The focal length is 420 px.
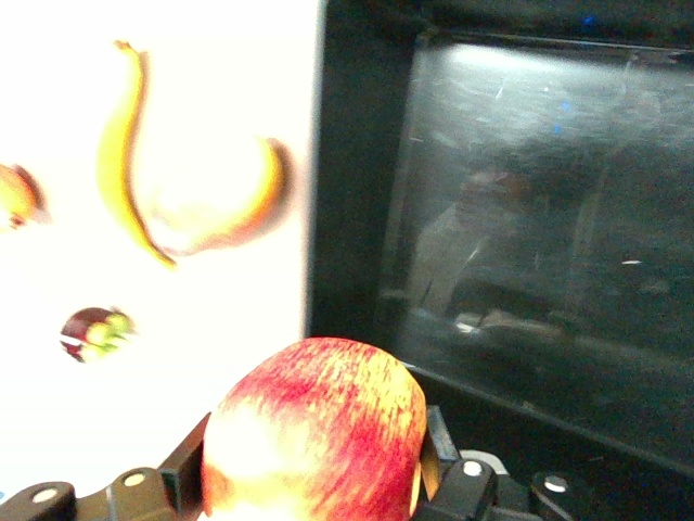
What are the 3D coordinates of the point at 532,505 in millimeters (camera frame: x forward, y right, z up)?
(98, 43, -56)

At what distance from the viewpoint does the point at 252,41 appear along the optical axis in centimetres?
26.9

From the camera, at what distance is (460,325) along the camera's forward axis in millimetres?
280

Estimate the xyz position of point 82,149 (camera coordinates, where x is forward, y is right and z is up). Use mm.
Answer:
(381, -244, 106)

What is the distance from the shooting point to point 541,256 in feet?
0.790

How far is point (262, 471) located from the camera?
10.7 centimetres

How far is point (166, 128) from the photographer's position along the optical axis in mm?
327

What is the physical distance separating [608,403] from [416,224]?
0.161 meters

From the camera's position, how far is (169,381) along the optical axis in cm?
46.7

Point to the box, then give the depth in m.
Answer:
[519, 216], 0.238 m

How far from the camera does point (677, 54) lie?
18.3 centimetres

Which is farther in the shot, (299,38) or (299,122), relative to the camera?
(299,122)

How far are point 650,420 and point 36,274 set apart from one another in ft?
2.042

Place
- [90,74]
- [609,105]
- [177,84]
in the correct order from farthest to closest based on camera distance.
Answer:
1. [90,74]
2. [177,84]
3. [609,105]

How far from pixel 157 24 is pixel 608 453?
41.5cm

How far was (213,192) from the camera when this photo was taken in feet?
0.872

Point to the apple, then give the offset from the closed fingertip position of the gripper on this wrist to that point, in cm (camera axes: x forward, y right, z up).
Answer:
[324, 423], offset (-5.1, 0.3, 2.0)

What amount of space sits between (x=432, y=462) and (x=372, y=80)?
0.161 meters

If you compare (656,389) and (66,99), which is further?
(66,99)
